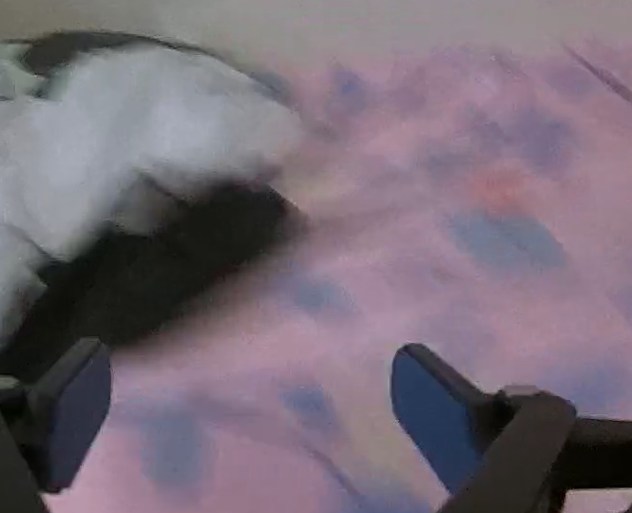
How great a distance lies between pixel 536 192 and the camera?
0.898ft

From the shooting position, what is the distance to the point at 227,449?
0.219 meters

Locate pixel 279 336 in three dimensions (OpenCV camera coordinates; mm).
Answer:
(-13, 29, 252)

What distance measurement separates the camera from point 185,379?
0.248 metres

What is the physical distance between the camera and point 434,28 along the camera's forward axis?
40.2cm

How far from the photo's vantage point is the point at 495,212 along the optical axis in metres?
0.272

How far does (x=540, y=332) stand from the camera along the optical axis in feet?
0.714

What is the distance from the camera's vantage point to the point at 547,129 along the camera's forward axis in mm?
304

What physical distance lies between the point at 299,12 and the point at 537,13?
15.8 centimetres

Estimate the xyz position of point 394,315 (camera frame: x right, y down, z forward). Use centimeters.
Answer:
(2.7, 2.1, 24.4)

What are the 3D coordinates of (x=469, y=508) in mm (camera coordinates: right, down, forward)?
(16, 26, 70)

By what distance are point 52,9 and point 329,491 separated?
50.6 centimetres

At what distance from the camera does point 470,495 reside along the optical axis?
7.2 cm

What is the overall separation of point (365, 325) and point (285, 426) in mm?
47

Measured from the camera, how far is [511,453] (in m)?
0.081
